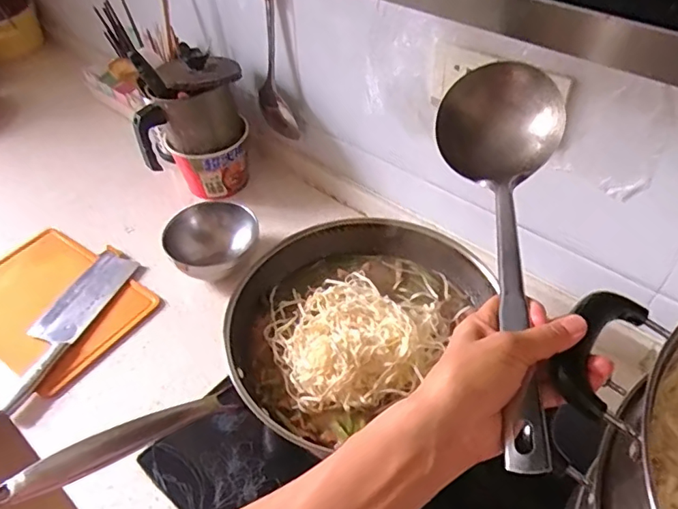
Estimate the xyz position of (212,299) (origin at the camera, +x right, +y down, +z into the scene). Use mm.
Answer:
(-189, 67, 775)

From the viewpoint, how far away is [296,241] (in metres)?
0.66

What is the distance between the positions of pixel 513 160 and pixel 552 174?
18.5 centimetres

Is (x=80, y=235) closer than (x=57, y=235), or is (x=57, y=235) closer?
(x=57, y=235)

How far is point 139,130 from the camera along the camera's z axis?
2.718ft

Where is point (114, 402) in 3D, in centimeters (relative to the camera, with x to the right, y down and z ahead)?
(-29.7, 19.6, 68.3)

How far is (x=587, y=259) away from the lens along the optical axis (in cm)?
65.2

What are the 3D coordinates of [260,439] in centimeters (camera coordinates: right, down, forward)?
(-9.7, 22.6, 63.5)

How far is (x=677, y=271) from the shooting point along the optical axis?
59.5 centimetres

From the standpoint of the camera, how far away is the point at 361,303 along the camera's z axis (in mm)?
604

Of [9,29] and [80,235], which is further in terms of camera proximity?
[9,29]

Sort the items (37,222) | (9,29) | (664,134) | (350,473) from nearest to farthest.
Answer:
(350,473) → (664,134) → (37,222) → (9,29)

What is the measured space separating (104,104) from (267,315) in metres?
0.81

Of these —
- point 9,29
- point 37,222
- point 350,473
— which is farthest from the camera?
point 9,29

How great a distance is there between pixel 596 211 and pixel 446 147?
0.25 metres

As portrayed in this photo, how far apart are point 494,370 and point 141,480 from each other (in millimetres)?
486

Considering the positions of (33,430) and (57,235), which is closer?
(33,430)

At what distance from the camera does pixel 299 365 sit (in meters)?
0.55

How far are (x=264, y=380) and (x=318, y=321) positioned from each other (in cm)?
9.0

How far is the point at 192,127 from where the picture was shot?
86.8 centimetres

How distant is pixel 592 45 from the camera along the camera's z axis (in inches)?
18.25

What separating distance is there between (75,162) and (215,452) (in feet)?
2.25

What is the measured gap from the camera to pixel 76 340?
735 mm
